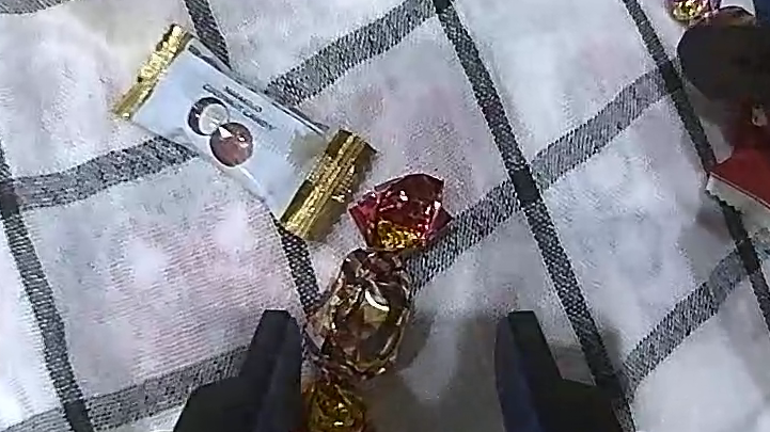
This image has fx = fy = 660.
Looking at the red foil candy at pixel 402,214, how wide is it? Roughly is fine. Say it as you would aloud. two centimetres
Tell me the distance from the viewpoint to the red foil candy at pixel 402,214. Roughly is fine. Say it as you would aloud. fourteen centimetres
